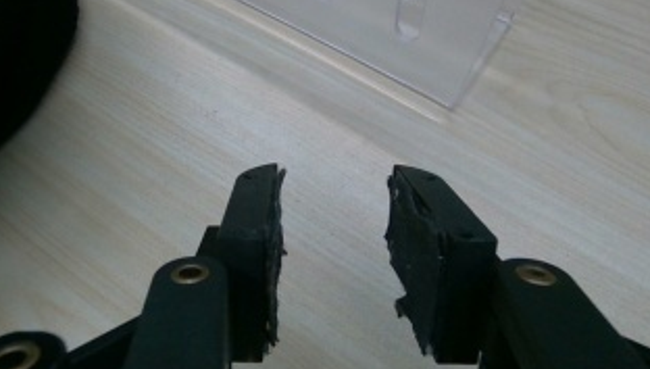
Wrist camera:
Q1. how far away is the spot at pixel x=223, y=69 from the camera in this shot
Report lengths in millimetres.
A1. 201

Q2. Who is nearer to the camera, the spot at pixel x=621, y=213 or the spot at pixel x=446, y=203?
A2. spot at pixel x=446, y=203

Q3. i need the depth for the spot at pixel x=488, y=5
Report lengths in millimetres.
A3. 145

Q4. What's the depth of the spot at pixel x=76, y=94 in this frame in millimetres?
A4. 193

Q5. the camera and the spot at pixel x=28, y=305 more than 300mm apart? Write 1 for yes and 0 for no.
A5. 0

Q6. Where along the depth axis is the spot at pixel x=23, y=320, counting from the camera in millimetres?
A6. 151

